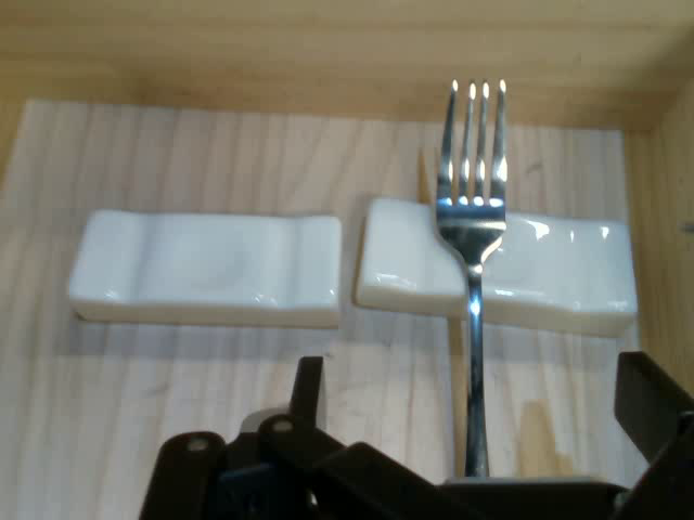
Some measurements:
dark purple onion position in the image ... Dark purple onion not visible.
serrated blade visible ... No.
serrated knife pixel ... Not visible.
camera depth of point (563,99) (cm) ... 28
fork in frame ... Yes.
